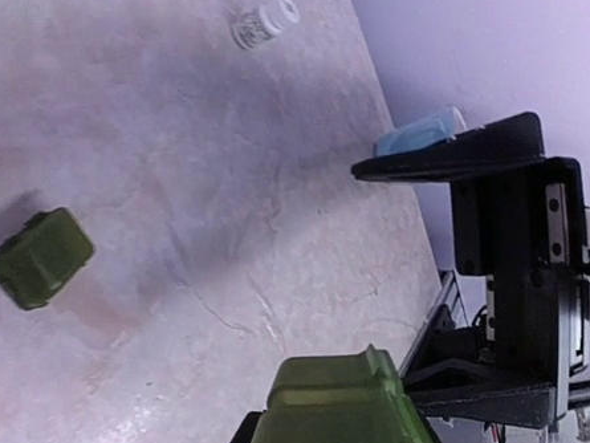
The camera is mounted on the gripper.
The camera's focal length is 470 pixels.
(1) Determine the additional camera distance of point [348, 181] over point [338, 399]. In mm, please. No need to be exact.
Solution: 415
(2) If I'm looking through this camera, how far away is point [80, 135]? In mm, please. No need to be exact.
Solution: 224
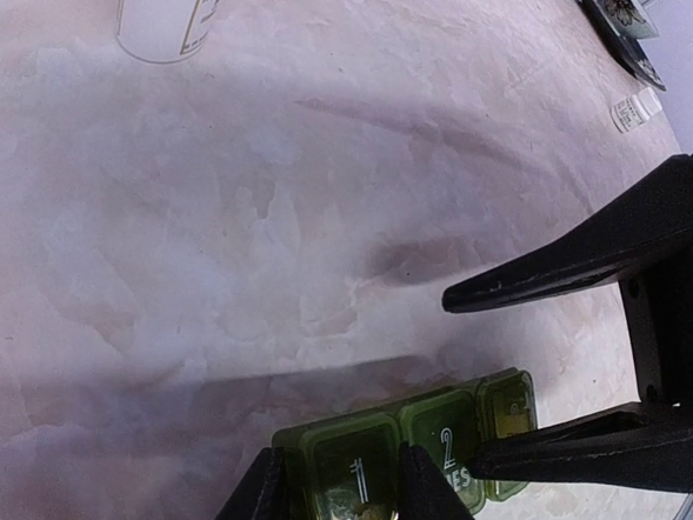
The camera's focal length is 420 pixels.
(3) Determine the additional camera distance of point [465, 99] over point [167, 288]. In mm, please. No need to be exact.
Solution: 95
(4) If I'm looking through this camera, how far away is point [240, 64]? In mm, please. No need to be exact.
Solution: 139
